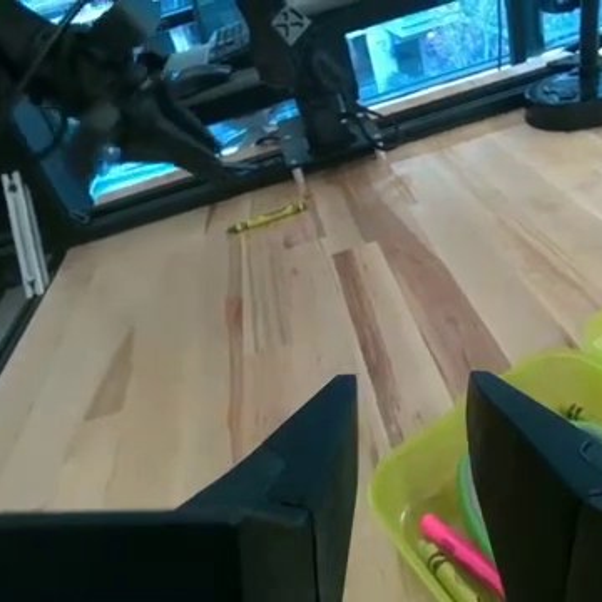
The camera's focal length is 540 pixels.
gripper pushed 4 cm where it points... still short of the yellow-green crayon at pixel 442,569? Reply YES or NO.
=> YES
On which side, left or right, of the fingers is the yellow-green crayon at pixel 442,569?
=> Right
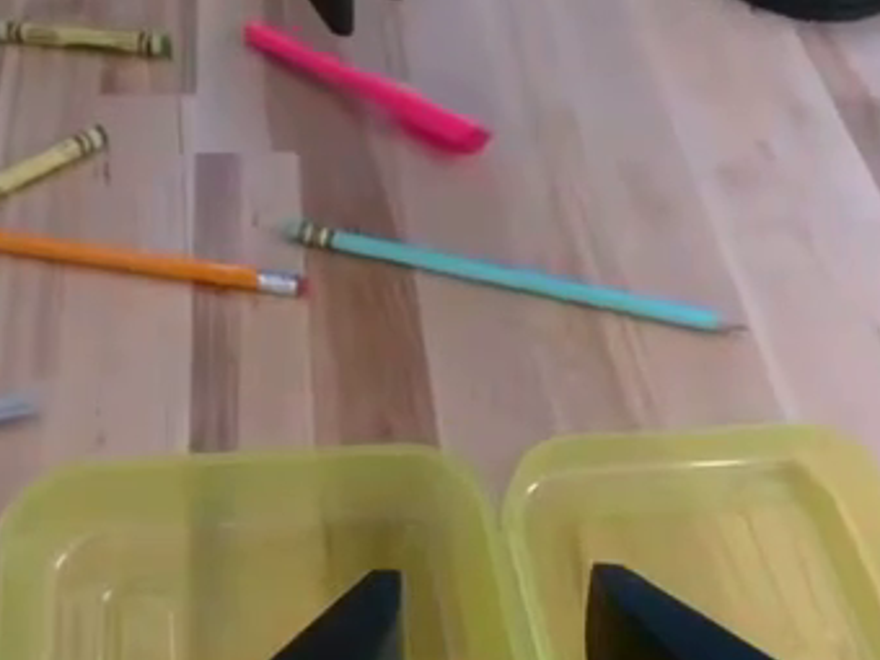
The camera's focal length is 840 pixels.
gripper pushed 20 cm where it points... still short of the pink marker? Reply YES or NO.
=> YES
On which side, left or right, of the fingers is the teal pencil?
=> Left
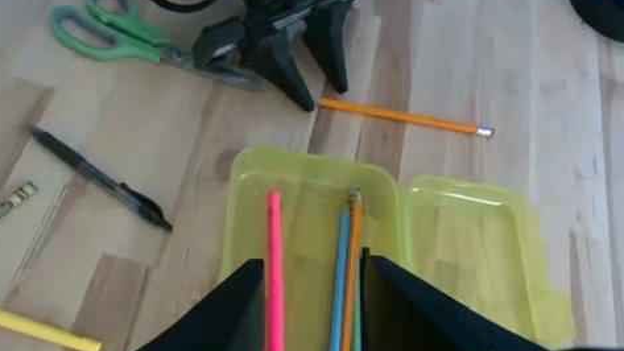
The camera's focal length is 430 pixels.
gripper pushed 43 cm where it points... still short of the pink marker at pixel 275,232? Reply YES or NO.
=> NO
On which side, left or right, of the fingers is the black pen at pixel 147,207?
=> Left
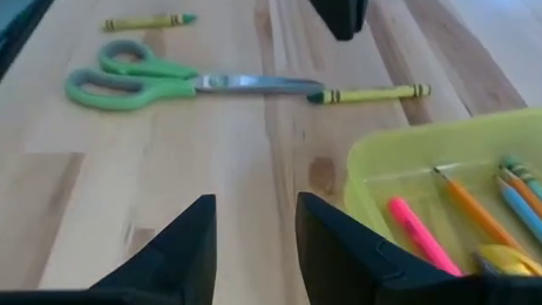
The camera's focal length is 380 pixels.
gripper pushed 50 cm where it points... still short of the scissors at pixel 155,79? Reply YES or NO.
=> NO
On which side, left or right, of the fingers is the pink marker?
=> Right
